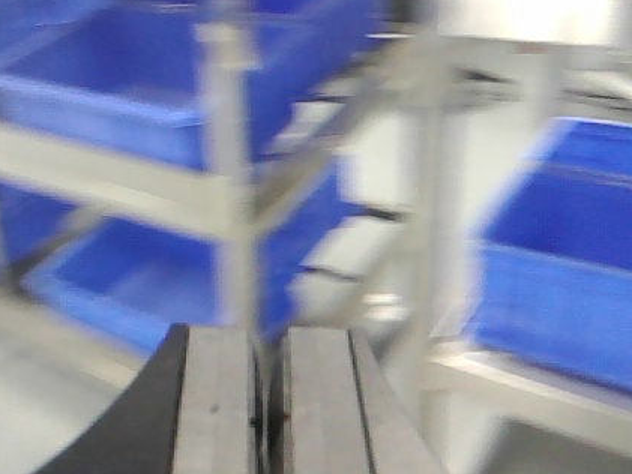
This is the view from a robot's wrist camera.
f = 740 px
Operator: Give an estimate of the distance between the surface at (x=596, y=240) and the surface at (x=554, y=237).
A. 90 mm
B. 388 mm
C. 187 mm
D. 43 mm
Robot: A
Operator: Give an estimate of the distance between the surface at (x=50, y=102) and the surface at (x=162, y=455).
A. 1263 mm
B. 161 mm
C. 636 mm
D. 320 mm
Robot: A
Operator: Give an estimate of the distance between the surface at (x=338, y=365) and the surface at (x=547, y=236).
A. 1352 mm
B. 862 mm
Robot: A
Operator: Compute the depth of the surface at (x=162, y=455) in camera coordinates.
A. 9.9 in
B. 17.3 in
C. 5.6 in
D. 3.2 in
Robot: D
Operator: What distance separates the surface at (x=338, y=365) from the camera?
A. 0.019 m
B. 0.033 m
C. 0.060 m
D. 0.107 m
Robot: D
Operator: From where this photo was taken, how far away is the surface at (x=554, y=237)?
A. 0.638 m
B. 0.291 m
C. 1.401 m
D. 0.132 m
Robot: C
